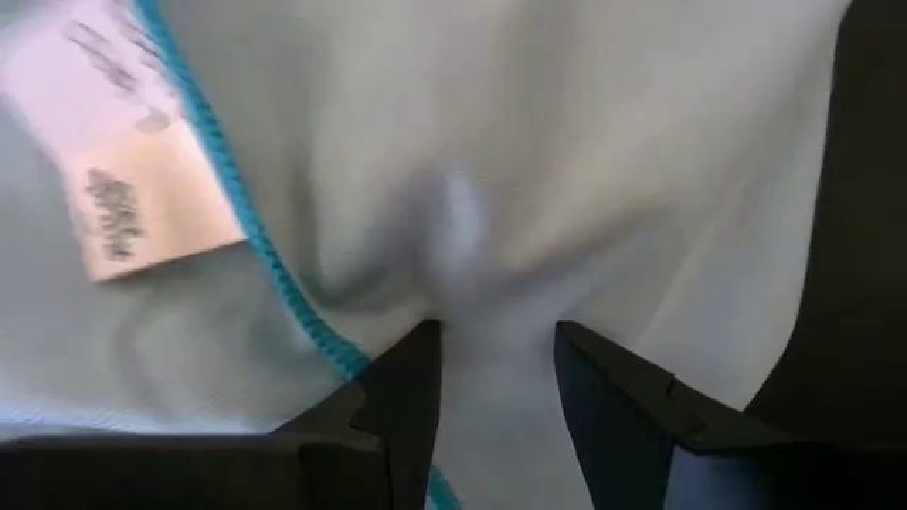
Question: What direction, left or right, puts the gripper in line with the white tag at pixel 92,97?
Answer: Left.

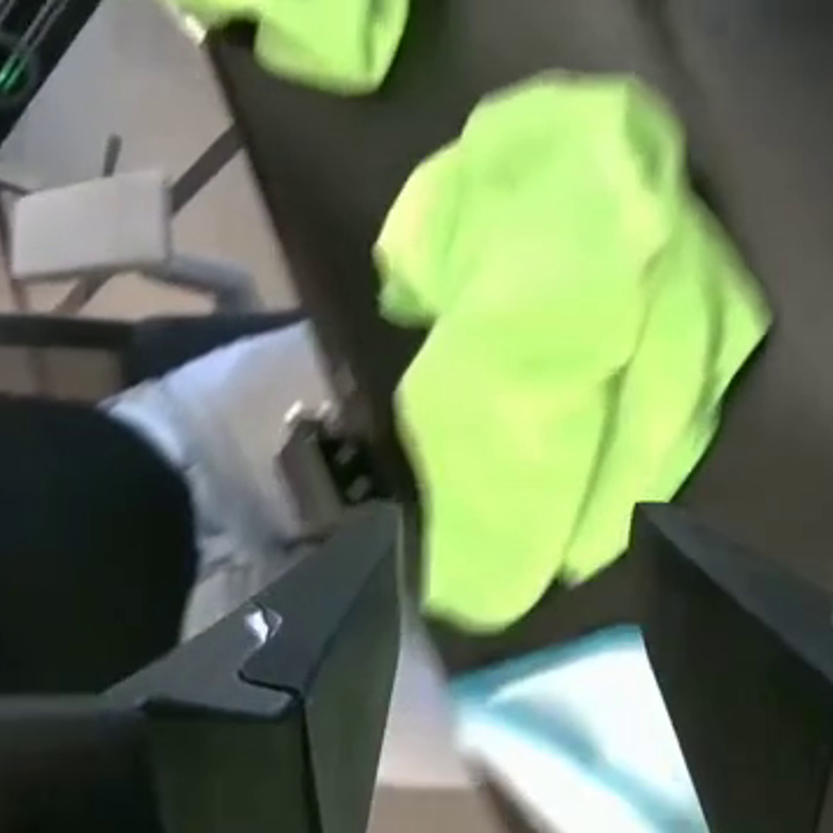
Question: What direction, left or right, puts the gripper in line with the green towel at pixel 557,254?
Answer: Right.

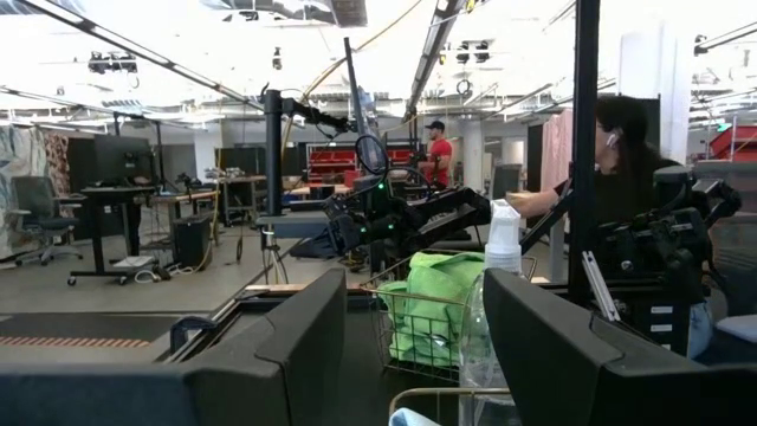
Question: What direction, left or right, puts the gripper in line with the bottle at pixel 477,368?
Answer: Right.

